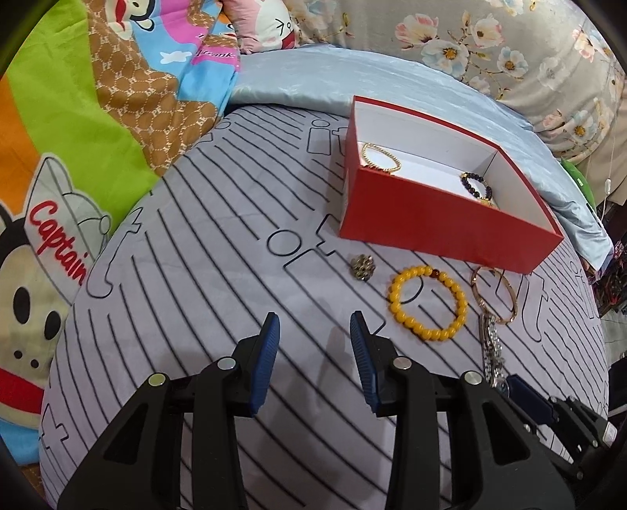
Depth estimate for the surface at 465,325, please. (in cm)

15.4 cm

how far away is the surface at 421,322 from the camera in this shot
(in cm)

15.3 cm

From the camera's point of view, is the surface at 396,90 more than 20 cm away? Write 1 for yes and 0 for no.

1

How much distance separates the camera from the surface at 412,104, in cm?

36.3 cm

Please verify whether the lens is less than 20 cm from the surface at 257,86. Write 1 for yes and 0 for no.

0

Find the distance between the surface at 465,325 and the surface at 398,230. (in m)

0.092 m

